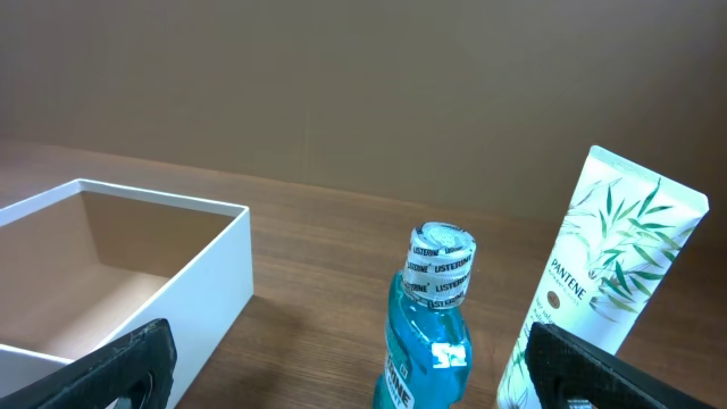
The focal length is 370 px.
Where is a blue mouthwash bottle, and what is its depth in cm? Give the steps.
Pixel: (426, 341)
Edge pixels: (388, 312), (465, 324)
Apparent span = √((465 - 388)² + (324 - 312)²) = 78 px
Real span ≈ 4.0 cm
Depth = focal length · real span / apparent span = 370 · 4.0 / 78 = 19.0 cm
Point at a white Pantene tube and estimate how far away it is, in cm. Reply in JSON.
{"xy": [608, 256], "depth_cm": 18.7}
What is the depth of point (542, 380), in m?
0.088
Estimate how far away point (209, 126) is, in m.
0.646
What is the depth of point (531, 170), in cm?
57.0
